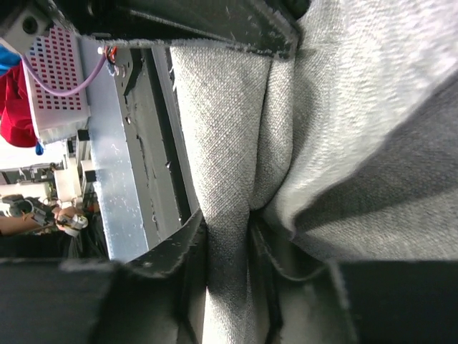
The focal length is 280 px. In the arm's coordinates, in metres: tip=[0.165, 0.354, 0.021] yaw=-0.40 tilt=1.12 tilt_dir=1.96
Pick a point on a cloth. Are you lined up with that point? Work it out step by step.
Cloth: at (334, 139)
Spot straight below the gripper: (245, 208)
Offset right in the picture ≈ 0.057 m
Offset up in the picture ≈ 0.040 m
Picture right, in the arm's axes = (cos(yaw), sin(yaw)) = (cos(-0.40), sin(-0.40)) = (0.921, -0.389)
Picture up, in the arm's axes = (-sin(yaw), cos(yaw)) = (0.389, 0.921)
Move = offset right · picture right + offset up · picture up = 0.057 · (0.921, -0.389) + 0.040 · (0.389, 0.921) = (0.068, 0.015) m
Goal = tip + move = (0.165, 0.354) + (0.068, 0.015) = (0.233, 0.369) m
Distance to move = √(0.068² + 0.015²) = 0.070 m
Lined up (within 0.02 m)? 0.070 ≥ 0.02, so no
